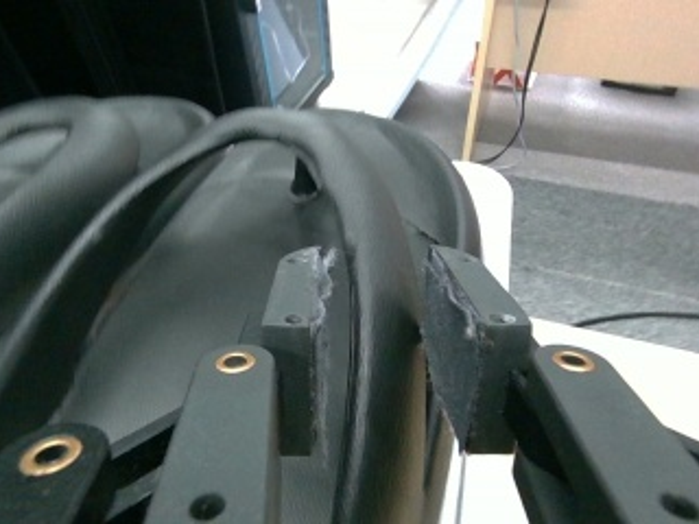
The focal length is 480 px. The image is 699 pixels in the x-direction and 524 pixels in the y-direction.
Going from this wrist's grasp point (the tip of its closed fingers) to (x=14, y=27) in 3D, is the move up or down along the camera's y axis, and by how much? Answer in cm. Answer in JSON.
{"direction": "up", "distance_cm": 54.2}

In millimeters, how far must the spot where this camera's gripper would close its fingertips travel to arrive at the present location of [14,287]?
106

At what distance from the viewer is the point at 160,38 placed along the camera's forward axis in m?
1.225

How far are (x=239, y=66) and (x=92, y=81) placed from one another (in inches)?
15.76

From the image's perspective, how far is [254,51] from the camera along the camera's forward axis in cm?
127.1

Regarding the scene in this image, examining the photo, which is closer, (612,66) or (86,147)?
(86,147)

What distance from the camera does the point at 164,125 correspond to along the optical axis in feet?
0.692

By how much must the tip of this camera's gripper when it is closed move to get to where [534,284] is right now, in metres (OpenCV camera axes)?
(0.474, 0.053, 1.137)

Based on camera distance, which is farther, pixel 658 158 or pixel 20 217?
pixel 658 158

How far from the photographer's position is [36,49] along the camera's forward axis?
1114mm

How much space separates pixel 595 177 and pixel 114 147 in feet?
5.354

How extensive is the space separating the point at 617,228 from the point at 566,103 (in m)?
0.701

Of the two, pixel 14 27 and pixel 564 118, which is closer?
pixel 14 27

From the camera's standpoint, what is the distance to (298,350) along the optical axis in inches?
2.88

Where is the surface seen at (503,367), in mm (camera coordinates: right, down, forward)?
(24, 16, 74)

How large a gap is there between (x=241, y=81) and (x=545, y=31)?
81.3 cm

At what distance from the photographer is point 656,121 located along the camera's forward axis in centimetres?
173.3

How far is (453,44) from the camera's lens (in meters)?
2.195

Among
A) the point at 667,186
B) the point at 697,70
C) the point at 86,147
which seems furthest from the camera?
the point at 667,186

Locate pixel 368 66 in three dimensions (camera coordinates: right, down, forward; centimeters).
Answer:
(7.3, -78.6, 190.6)

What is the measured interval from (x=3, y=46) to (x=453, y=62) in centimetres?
166.8

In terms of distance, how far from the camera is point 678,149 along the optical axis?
160.8cm

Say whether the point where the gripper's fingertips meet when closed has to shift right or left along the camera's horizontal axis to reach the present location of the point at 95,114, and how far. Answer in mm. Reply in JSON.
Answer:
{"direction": "left", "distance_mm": 100}

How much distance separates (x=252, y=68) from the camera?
1292mm

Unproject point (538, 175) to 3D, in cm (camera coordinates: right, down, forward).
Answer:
(61.0, -27.9, 155.0)

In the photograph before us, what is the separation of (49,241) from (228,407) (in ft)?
0.391

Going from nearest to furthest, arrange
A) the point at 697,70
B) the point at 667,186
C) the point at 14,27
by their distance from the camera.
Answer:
the point at 14,27 → the point at 697,70 → the point at 667,186
